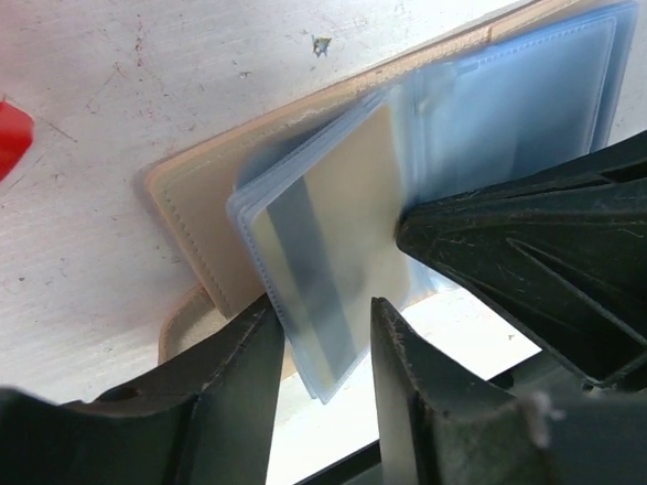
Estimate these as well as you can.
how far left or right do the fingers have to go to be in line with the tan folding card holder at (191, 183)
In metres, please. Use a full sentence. With respect to the gripper tips, the lateral displacement of the tan folding card holder at (191, 183) is 0.034 meters left.
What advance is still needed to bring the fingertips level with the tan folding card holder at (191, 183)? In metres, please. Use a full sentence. The tan folding card holder at (191, 183) lies ahead of the gripper tips, along the gripper axis, by 0.009 meters.
